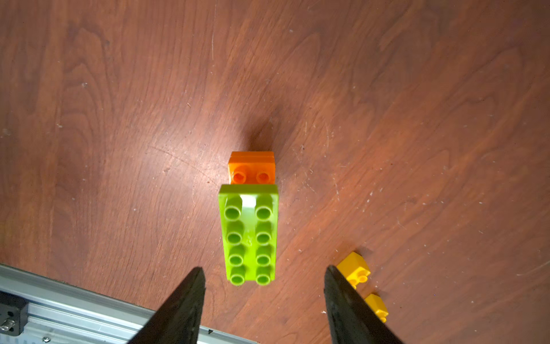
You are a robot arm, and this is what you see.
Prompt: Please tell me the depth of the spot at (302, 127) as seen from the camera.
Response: 16.0 cm

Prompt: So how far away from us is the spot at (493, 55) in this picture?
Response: 14.1 cm

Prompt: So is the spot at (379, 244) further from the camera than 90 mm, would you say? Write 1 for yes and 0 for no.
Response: 1

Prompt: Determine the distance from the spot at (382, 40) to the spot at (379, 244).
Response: 18.5 cm

